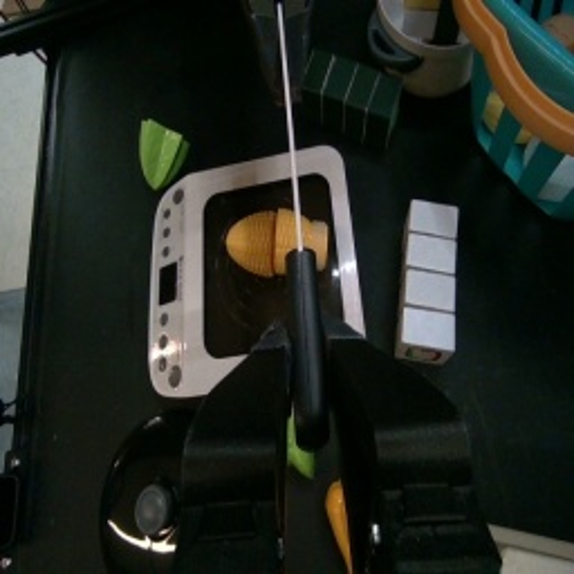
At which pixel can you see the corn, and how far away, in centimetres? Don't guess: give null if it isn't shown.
(281,236), 26.0cm

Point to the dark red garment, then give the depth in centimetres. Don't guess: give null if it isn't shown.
null

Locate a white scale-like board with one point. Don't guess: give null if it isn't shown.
(191,315)

